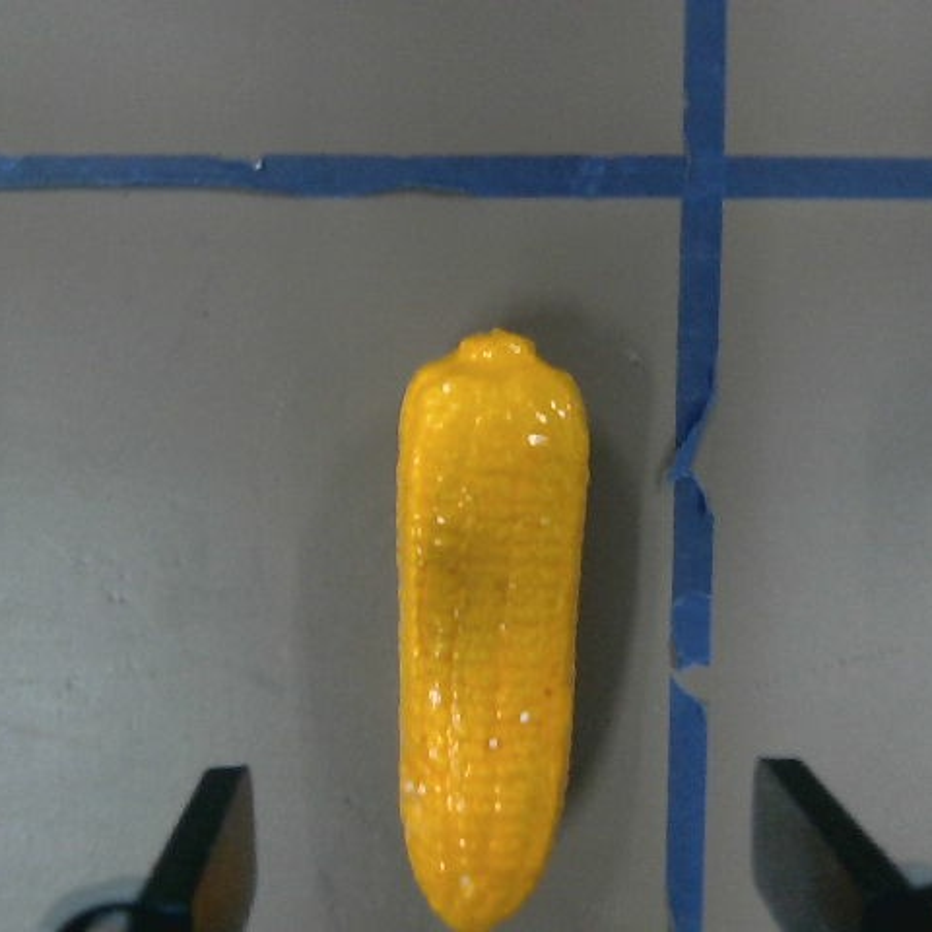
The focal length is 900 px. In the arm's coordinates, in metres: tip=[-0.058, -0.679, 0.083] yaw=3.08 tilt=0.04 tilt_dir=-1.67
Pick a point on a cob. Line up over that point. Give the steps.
Cob: pixel (492, 659)
Spot straight below the gripper: (490, 741)
Error right in the picture ≈ 0.001 m
Error up in the picture ≈ 0.018 m
Picture right, in the arm's axes = (cos(yaw), sin(yaw)) = (cos(3.08), sin(3.08)) = (-0.998, 0.062)
Picture up, in the arm's axes = (-sin(yaw), cos(yaw)) = (-0.062, -0.998)
Move = error right · picture right + error up · picture up = 0.001 · (-0.998, 0.062) + 0.018 · (-0.062, -0.998) = (-0.002, -0.018) m
Target = tip + move = (-0.058, -0.679) + (-0.002, -0.018) = (-0.060, -0.697) m
Length of the move = √((-0.002)² + (-0.018)²) = 0.018 m
Lined up already (within 0.02 m)? 0.018 < 0.02, so yes
